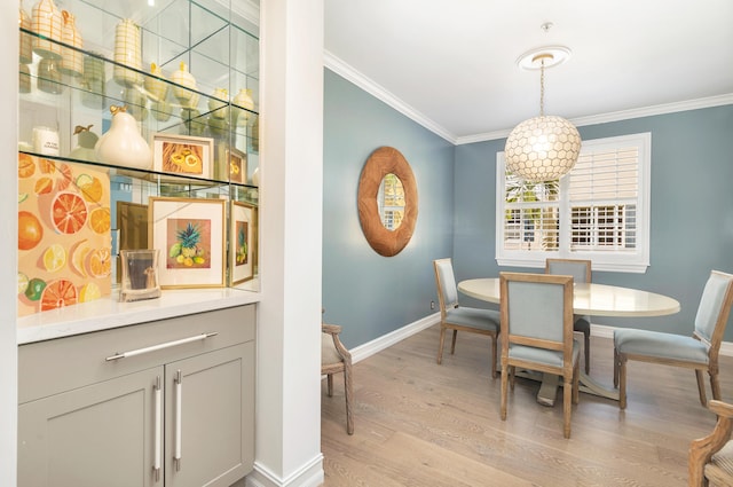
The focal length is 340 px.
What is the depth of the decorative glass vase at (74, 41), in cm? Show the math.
Edges: (72, 14), (71, 75)
True size ≈ 21.8 cm
Size in pixels = √((72 - 71)² + (75 - 14)²) = 61 px
Depth = focal length × true size / size in pixels = 340 × 21.8 / 61 = 121.5 cm
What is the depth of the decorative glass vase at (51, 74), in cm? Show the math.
Edges: (49, 58), (49, 93)
True size ≈ 12.3 cm
Size in pixels = 93 - 58 = 35 px
Depth = focal length × true size / size in pixels = 340 × 12.3 / 35 = 119.5 cm
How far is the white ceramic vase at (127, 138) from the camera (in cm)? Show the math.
Edges: (122, 107), (122, 166)
True size ≈ 22.4 cm
Size in pixels = 166 - 107 = 59 px
Depth = focal length × true size / size in pixels = 340 × 22.4 / 59 = 129.1 cm
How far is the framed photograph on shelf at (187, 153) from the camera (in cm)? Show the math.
Edges: (153, 153), (214, 158)
True size ≈ 27.3 cm
Size in pixels = √((214 - 153)² + (158 - 153)²) = 61 px
Depth = focal length × true size / size in pixels = 340 × 27.3 / 61 = 152.2 cm
